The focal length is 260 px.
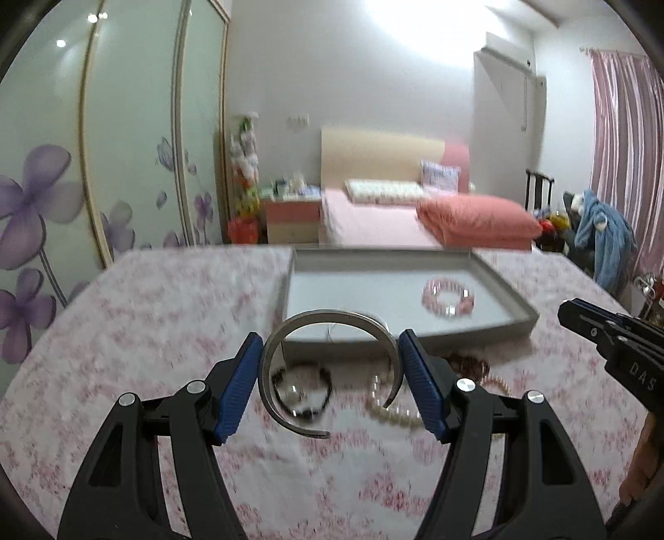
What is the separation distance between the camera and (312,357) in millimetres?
242

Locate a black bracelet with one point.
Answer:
(307, 391)

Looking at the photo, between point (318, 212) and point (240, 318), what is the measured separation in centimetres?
183.5

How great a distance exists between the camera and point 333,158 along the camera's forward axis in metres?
2.117

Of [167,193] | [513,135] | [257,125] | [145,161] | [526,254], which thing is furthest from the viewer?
[513,135]

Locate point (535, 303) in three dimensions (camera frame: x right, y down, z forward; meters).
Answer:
(0.357, 0.059, 0.339)

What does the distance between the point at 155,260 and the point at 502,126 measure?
3.236 m

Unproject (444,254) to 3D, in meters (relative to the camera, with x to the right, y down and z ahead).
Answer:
(0.205, -0.029, 0.435)

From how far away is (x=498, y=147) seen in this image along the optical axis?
85.97 inches

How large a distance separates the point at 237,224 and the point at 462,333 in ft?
6.700

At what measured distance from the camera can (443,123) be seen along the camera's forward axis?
6.782 feet

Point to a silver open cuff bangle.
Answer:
(328,318)

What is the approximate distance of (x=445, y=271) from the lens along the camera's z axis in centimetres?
42.5

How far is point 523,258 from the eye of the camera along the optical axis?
1.633ft

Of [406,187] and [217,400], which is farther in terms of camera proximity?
[406,187]

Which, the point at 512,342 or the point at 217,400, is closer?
the point at 217,400

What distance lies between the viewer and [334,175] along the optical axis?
7.170ft

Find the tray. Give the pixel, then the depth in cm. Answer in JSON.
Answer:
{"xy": [511, 291], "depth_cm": 32.2}

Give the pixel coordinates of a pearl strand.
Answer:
(390, 409)

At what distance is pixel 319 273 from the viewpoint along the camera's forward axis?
0.409 meters

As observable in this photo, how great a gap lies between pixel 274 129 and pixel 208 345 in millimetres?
2226
